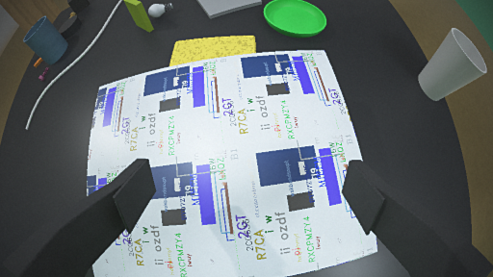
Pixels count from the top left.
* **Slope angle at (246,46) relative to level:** 0 degrees
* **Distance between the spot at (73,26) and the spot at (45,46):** 3.6 inches
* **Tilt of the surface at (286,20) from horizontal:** 0 degrees
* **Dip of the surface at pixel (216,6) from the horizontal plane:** 0 degrees
